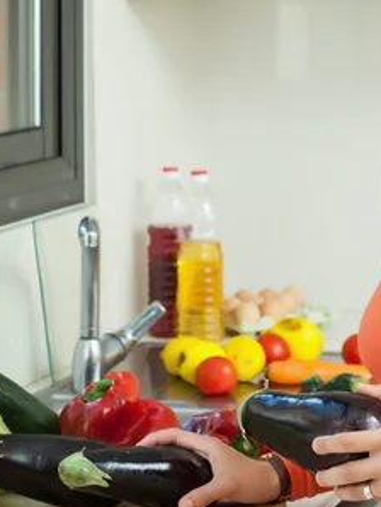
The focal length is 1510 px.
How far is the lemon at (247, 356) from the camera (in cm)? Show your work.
Endpoints: (233, 336), (255, 380)
Actual size ~ 7.9 cm
Size in the image = sqrt((255 - 233)**2 + (380 - 336)**2) = 49 px
Distance from the camera = focal length * actual size / size in the image = 1510 * 7.9 / 49 = 243.4 cm
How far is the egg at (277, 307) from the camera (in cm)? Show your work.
Endpoints: (261, 306), (293, 306)
Actual size ~ 5.9 cm
Size in the image = 293 - 261 = 32 px
Distance from the camera = focal length * actual size / size in the image = 1510 * 5.9 / 32 = 278.4 cm
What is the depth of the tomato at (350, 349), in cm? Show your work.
Endpoints: (352, 334), (356, 365)
Actual size ~ 5.2 cm
Size in the image = sqrt((356 - 352)**2 + (365 - 334)**2) = 31 px
Distance from the camera = focal length * actual size / size in the image = 1510 * 5.2 / 31 = 253.3 cm
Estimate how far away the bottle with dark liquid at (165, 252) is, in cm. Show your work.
Endpoints: (177, 168), (153, 336)
Actual size ~ 31.3 cm
Size in the image = sqrt((177 - 153)**2 + (336 - 168)**2) = 170 px
Distance from the camera = focal length * actual size / size in the image = 1510 * 31.3 / 170 = 278.0 cm
